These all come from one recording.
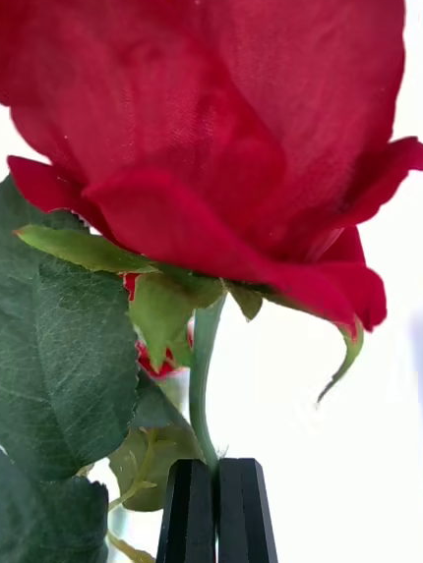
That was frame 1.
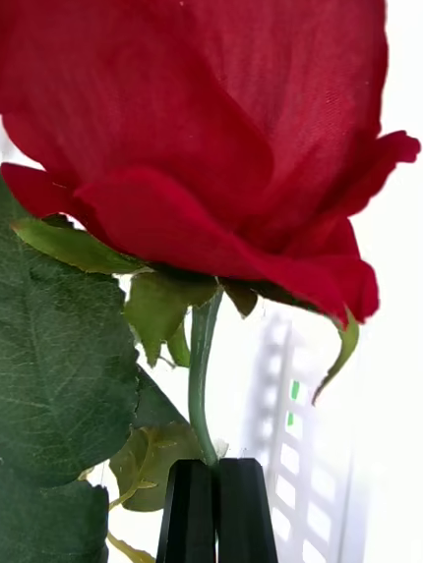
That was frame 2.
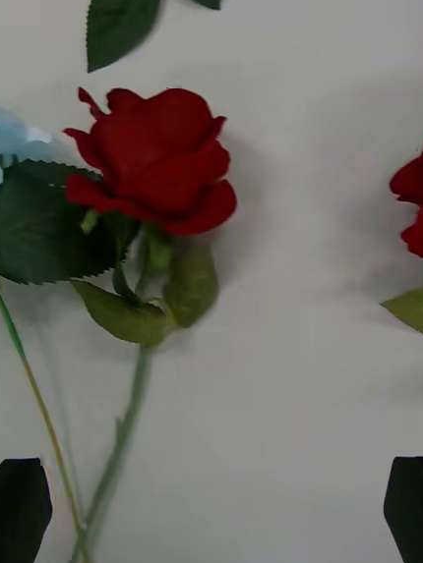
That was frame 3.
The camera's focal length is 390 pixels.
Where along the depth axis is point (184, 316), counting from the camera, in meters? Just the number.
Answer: 0.235
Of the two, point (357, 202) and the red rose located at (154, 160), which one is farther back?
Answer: point (357, 202)
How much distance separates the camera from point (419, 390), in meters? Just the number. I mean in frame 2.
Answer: 0.367
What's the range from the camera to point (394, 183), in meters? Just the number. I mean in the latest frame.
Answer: 0.178
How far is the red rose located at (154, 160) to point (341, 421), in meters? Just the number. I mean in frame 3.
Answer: 0.167
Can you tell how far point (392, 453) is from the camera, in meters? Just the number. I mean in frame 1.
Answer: 0.285
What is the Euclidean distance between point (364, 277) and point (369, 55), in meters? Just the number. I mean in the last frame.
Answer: 0.128
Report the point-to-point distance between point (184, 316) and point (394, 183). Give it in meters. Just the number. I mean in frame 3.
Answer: 0.134
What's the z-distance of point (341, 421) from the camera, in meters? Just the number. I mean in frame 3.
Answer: 0.208
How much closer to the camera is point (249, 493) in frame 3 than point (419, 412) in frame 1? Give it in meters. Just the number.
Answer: 0.067
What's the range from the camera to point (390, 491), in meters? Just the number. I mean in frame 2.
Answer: 0.357
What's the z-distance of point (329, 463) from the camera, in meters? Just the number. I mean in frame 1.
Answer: 0.292
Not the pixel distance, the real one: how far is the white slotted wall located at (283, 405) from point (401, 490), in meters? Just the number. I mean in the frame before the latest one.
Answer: 0.163
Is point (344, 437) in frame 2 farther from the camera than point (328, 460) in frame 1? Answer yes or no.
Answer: no
